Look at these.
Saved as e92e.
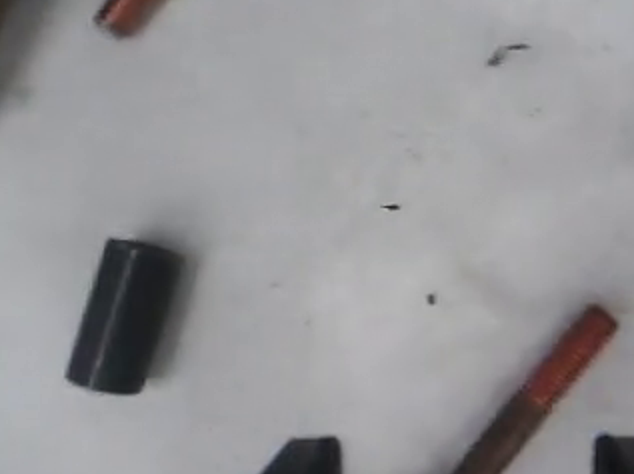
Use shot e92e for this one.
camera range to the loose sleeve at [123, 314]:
22 cm
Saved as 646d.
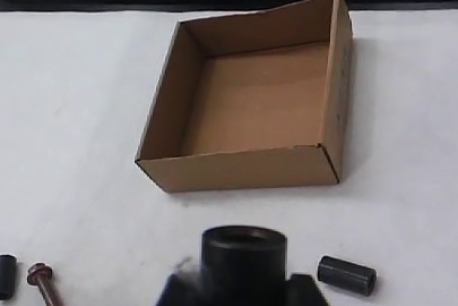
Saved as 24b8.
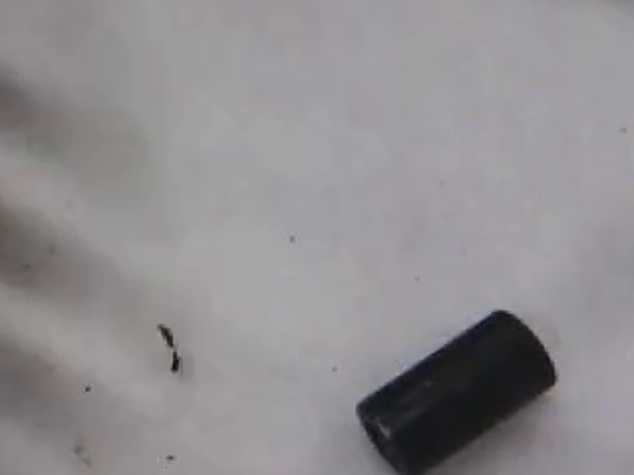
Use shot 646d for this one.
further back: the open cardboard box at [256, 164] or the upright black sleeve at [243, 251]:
the open cardboard box
